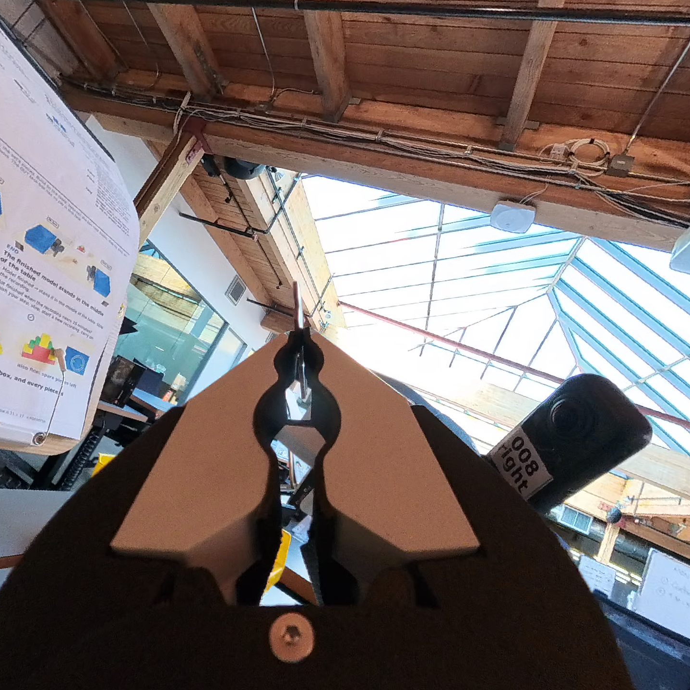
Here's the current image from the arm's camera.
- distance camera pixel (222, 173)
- approximately 4.58 m
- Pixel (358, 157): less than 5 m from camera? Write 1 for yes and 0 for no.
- 1
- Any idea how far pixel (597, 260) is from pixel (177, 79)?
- approximately 5.05 m
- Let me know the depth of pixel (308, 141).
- approximately 3.01 m
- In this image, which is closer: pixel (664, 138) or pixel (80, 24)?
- pixel (664, 138)
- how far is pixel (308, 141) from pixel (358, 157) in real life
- approximately 0.45 m
